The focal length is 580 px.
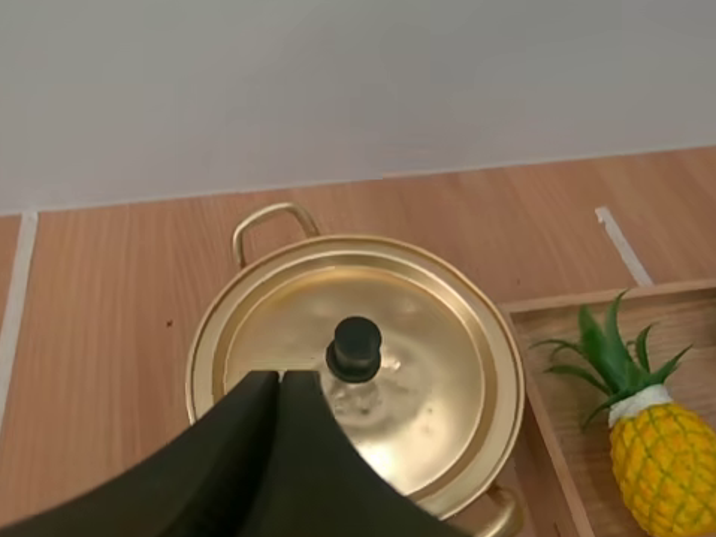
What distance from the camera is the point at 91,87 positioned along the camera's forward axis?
0.363 meters

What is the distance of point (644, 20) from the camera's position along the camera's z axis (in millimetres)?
402

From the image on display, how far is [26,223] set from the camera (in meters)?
0.434

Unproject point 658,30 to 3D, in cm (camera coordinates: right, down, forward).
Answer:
(21.5, -17.1, 41.2)

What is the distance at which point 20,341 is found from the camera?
0.377m

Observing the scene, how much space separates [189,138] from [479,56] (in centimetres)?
21.4

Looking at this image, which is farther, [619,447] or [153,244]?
[153,244]

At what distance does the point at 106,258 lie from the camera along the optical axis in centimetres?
42.0

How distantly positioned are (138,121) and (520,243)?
0.293m

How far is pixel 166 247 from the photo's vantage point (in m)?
0.428

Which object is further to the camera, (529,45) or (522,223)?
(522,223)

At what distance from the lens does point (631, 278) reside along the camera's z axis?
43.2 cm

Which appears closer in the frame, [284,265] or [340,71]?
[284,265]

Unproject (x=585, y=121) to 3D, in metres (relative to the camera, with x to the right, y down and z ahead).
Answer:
(0.186, -0.121, 0.475)

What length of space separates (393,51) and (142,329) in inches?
9.91

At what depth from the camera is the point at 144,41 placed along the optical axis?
344 millimetres

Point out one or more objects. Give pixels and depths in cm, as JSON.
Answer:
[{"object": "black knob", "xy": [356, 350], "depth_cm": 27.5}]

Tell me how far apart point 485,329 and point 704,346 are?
0.599 ft
